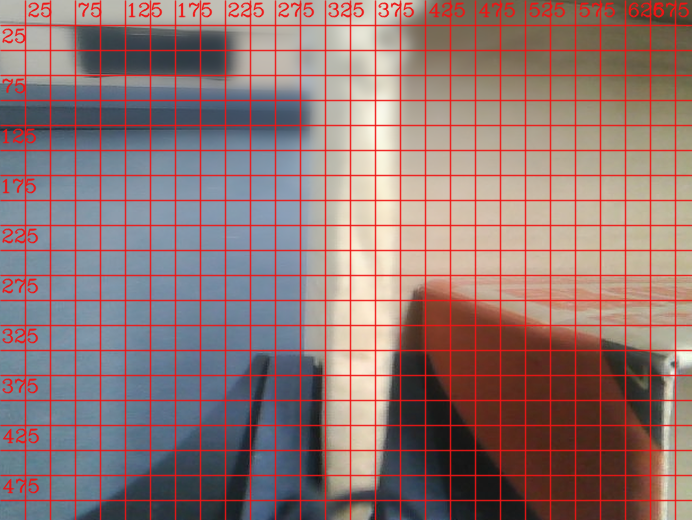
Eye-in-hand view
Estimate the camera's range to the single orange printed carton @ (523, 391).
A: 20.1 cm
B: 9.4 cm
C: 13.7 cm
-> C: 13.7 cm
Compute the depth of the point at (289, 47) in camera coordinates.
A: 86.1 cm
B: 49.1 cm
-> A: 86.1 cm
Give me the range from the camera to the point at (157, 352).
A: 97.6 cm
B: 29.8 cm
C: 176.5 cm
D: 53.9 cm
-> D: 53.9 cm
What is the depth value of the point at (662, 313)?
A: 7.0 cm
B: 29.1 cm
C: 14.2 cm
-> C: 14.2 cm
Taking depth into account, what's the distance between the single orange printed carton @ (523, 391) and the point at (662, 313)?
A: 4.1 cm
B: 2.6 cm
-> A: 4.1 cm
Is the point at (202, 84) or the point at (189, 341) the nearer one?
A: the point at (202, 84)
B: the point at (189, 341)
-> B: the point at (189, 341)
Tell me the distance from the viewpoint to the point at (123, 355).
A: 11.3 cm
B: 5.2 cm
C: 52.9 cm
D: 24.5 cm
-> C: 52.9 cm
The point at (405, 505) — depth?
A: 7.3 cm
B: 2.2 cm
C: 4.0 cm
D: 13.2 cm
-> A: 7.3 cm
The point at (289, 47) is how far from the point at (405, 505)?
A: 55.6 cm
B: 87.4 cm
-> B: 87.4 cm
